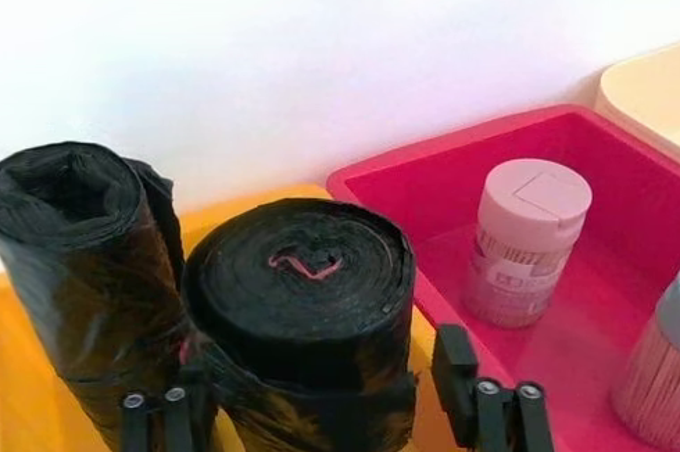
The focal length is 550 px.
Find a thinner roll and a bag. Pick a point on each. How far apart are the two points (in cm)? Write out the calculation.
Thinner roll: at (78, 241), depth ≈ 12.9 cm
Bag: at (300, 265), depth ≈ 11.2 cm
Offset across the image ≈ 5.4 cm
Depth offset = 12.9 - 11.2 = 1.7 cm
Total distance = √(offset across the image² + depth offset²) = √(5.4² + 1.7²) = 5.7 cm
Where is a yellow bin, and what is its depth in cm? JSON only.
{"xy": [10, 423], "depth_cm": 21.5}
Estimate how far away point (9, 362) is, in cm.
23.9
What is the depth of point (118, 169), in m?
0.144
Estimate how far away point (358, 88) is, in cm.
28.9
